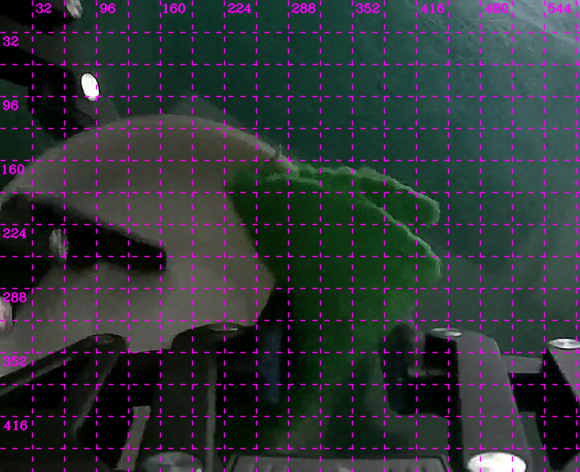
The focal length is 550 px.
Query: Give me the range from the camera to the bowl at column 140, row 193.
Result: 17.5 centimetres
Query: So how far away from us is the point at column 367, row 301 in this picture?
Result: 11.8 centimetres
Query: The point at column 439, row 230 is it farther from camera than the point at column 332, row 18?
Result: no
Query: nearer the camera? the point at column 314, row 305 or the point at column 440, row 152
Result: the point at column 314, row 305
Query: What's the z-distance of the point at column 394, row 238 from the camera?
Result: 11.7 centimetres
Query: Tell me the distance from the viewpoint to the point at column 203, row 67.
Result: 24.3 centimetres
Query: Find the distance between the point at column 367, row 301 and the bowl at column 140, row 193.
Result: 9.2 centimetres
